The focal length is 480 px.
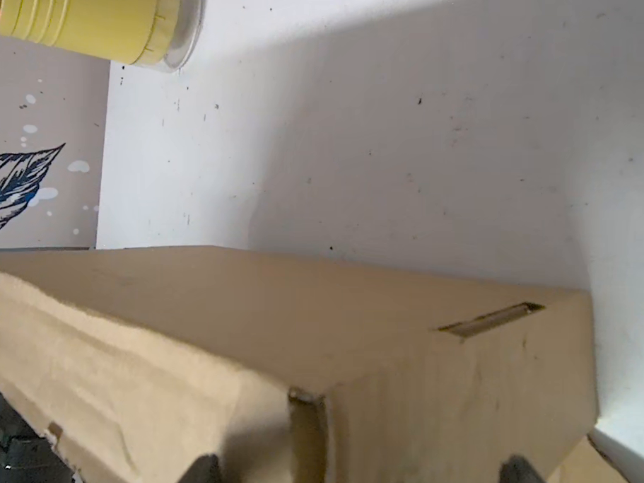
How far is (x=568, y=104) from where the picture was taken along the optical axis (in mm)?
198

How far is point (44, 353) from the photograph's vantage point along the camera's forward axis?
177 millimetres

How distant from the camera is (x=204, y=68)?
1.521ft

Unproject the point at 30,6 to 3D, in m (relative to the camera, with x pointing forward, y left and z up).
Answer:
(0.391, 0.231, 0.178)

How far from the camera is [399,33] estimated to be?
273 millimetres

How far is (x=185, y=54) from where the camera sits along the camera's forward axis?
0.483 m

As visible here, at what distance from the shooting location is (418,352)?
10.2 centimetres

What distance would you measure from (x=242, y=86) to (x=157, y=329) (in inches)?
12.71

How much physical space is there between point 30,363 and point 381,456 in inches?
6.03

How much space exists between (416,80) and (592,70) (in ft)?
0.320

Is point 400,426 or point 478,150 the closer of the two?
point 400,426

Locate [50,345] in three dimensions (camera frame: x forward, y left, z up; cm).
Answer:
(17.2, 9.1, -3.2)

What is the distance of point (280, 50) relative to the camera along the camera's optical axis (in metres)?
0.367

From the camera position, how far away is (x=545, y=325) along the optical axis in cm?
15.1

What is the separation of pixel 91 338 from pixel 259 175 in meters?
0.252

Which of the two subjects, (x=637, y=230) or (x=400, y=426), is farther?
(x=637, y=230)

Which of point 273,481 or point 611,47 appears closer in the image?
point 273,481

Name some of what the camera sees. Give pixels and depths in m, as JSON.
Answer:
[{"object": "paper box", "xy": [457, 414], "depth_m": 0.110}]
